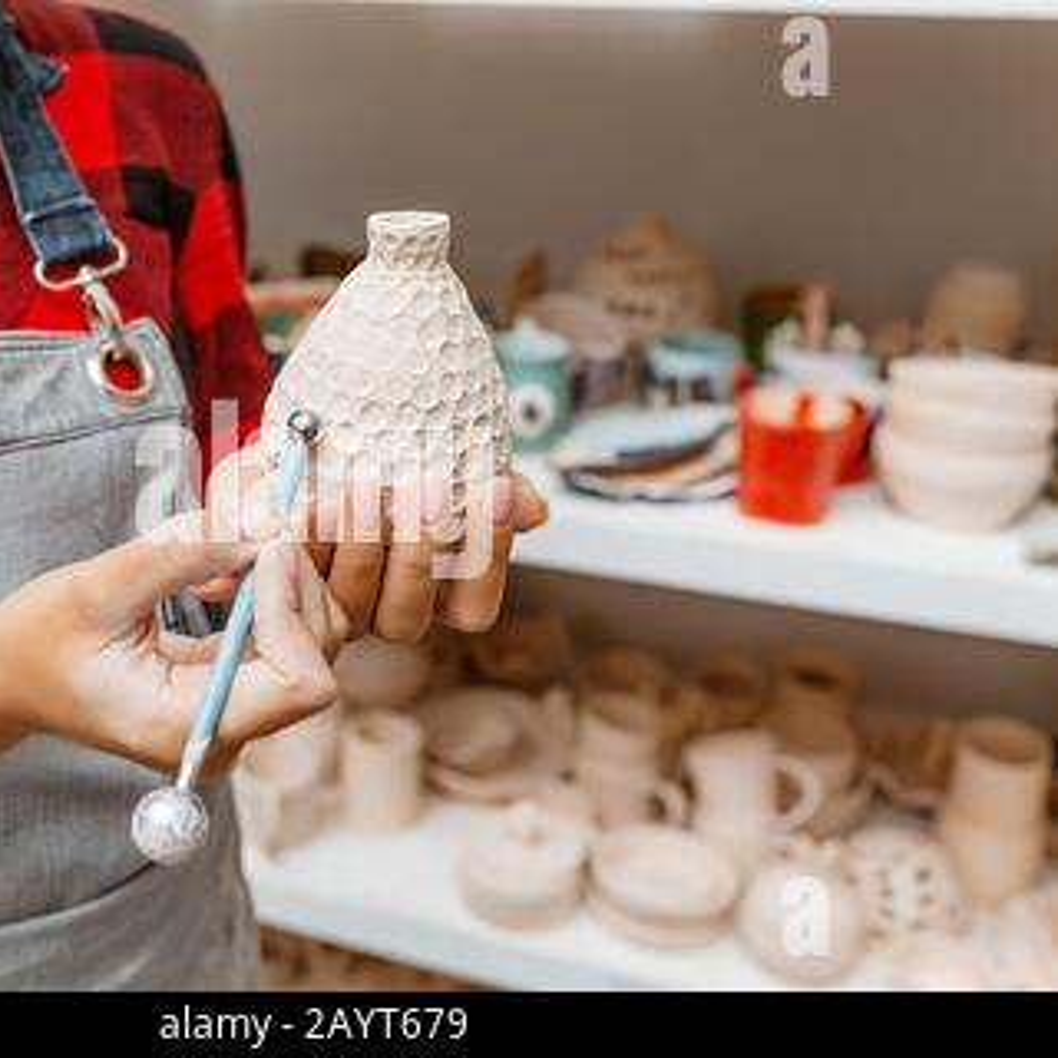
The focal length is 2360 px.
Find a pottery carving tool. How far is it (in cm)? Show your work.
Pixel: (180, 801)
Endpoints: (157, 861), (309, 414)
Size in the image = √((309 − 157)² + (861 − 414)²) = 472 px
Actual size ≈ 17.9 cm
Depth = focal length × actual size / size in the image = 2360 × 17.9 / 472 = 89.5 cm
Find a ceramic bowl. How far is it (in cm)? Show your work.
Pixel: (957, 484)
Endpoints: (881, 471), (1039, 494)
Size in the image = √((1039 − 881)² + (494 − 471)²) = 160 px
Actual size ≈ 9.8 cm
Depth = focal length × actual size / size in the image = 2360 × 9.8 / 160 = 144.6 cm
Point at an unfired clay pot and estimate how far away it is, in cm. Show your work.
Pixel: (398, 368)
Endpoints: (391, 477), (408, 213)
Size in the image = √((408 − 391)² + (477 − 213)²) = 265 px
Actual size ≈ 10.8 cm
Depth = focal length × actual size / size in the image = 2360 × 10.8 / 265 = 96.2 cm
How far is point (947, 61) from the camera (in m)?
1.581
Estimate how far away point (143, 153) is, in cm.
119.7
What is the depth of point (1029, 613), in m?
1.370
